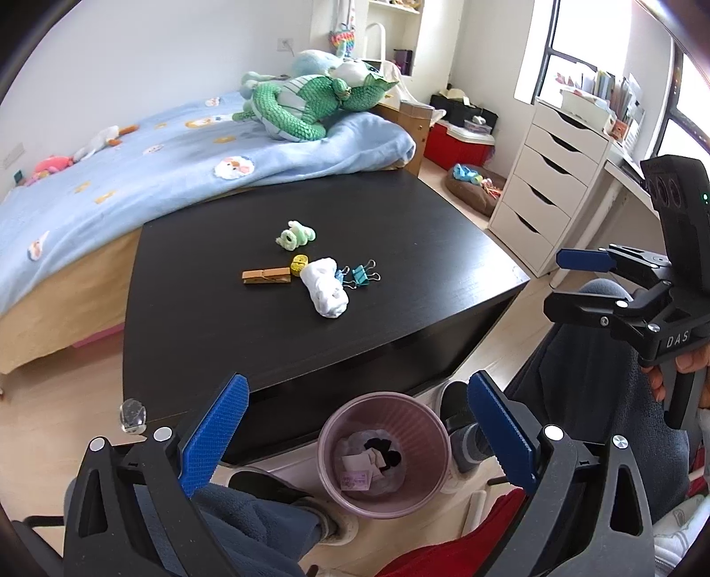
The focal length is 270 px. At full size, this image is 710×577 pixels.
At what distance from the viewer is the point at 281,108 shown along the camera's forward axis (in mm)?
480

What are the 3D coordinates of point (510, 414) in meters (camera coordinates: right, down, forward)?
(0.052, 0.038, 0.076)

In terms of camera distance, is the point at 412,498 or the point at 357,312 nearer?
the point at 357,312

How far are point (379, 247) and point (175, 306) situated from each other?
0.293 meters

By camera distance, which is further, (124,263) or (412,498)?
(124,263)

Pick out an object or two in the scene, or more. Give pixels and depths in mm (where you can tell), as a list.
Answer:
- pink waste bin (329,436)
- crumpled white tissue (326,292): 282 mm
- wooden clothespin (266,277): 321 mm
- green plush dragon (310,106): 521 mm
- blue blanket (177,147): 615 mm
- pink pencil-cap box (355,481): 451 mm

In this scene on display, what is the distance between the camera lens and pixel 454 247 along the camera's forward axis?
0.414 metres

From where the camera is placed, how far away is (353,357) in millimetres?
279

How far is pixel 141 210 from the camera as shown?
38.5cm

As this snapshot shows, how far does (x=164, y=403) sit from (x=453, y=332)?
0.421 metres

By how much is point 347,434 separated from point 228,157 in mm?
642

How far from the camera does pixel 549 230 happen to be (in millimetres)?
882

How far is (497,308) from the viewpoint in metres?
0.437

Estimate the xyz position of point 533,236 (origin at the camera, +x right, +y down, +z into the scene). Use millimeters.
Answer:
(747, -276, 971)

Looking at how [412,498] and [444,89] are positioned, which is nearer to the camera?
[412,498]

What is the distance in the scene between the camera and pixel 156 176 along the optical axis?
43.6 centimetres

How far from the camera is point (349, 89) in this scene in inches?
20.16

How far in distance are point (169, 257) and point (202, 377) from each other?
221 mm
